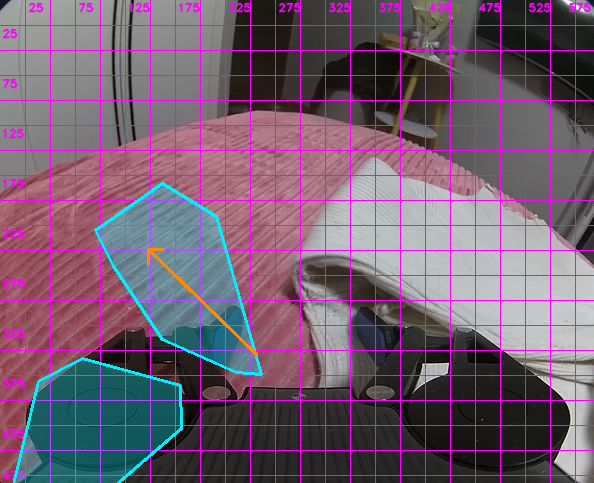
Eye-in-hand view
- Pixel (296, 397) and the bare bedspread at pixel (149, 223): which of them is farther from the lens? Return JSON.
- {"estimate": "bare bedspread at pixel (149, 223)"}
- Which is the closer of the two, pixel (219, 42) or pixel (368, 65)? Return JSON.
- {"estimate": "pixel (219, 42)"}
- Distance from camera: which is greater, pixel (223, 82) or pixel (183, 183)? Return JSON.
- {"estimate": "pixel (223, 82)"}
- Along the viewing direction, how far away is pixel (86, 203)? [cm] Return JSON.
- {"estimate_cm": 21}
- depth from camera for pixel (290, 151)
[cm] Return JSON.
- {"estimate_cm": 32}
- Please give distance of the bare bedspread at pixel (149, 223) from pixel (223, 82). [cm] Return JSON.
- {"estimate_cm": 118}
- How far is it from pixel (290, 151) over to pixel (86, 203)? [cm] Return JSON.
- {"estimate_cm": 24}
